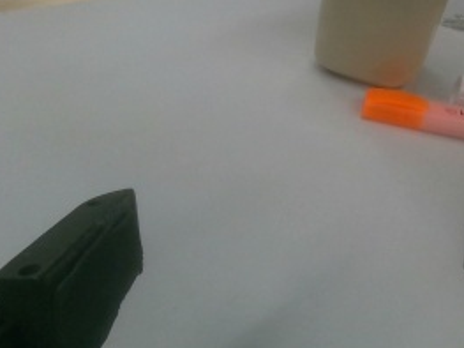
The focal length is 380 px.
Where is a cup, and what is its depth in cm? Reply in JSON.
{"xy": [381, 4], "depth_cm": 24.5}
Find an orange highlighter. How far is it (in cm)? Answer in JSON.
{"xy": [394, 106], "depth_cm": 25.3}
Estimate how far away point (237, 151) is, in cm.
23.0
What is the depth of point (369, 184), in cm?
21.7
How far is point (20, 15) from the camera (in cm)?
33.5
